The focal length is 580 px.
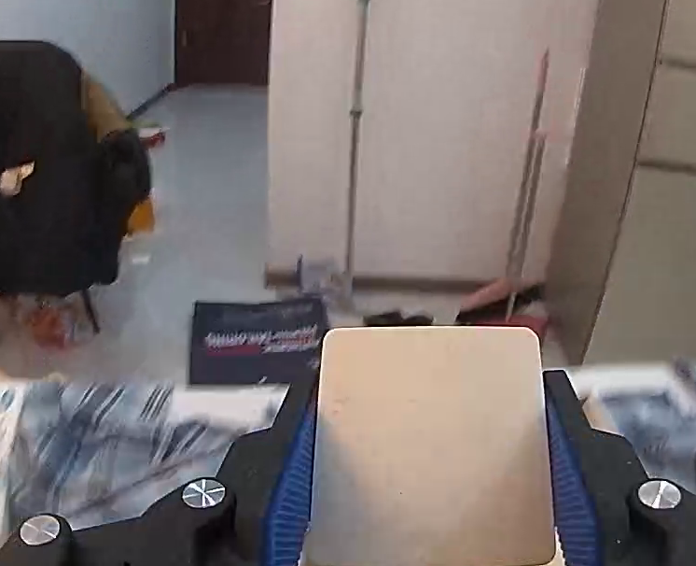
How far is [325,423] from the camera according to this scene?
0.370 ft

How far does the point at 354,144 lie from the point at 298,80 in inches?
10.03

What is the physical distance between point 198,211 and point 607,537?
2469mm

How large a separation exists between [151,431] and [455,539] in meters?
0.376

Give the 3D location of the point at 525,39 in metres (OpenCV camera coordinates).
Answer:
(0.499, -0.698, 1.484)

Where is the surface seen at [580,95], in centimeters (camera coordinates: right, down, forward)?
(69.2, -56.1, 155.7)

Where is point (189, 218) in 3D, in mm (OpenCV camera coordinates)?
(-674, -263, 2359)

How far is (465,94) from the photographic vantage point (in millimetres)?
1585

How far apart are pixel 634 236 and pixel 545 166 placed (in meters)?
0.472

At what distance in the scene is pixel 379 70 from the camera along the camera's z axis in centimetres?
156.5

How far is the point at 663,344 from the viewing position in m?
1.460

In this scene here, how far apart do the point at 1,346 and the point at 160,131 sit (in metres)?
1.965

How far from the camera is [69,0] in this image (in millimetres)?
2387

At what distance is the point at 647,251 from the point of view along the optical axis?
1.303 m

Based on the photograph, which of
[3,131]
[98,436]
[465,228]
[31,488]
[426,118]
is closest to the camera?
[31,488]

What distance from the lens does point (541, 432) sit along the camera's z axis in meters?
0.109

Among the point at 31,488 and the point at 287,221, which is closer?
the point at 31,488

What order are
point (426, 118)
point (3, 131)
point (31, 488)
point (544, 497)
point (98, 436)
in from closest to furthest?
1. point (544, 497)
2. point (31, 488)
3. point (98, 436)
4. point (3, 131)
5. point (426, 118)

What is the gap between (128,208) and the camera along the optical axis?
1397mm

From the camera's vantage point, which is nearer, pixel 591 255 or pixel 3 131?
pixel 3 131

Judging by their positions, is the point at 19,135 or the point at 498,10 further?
the point at 498,10

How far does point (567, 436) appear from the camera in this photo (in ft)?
0.304

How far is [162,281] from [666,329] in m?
1.629
